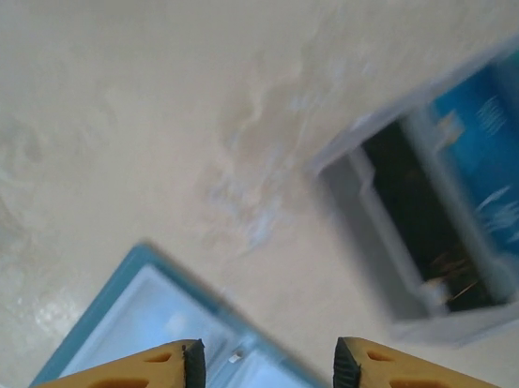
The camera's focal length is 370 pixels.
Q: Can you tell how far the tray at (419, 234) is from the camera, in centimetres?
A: approximately 15.8 cm
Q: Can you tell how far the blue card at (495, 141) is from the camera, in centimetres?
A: approximately 14.7 cm
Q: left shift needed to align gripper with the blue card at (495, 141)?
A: no
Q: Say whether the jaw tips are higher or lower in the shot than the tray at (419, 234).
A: lower
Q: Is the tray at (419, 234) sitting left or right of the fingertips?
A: right
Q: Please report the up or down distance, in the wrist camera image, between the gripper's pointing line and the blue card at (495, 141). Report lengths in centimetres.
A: up: 3.6 cm
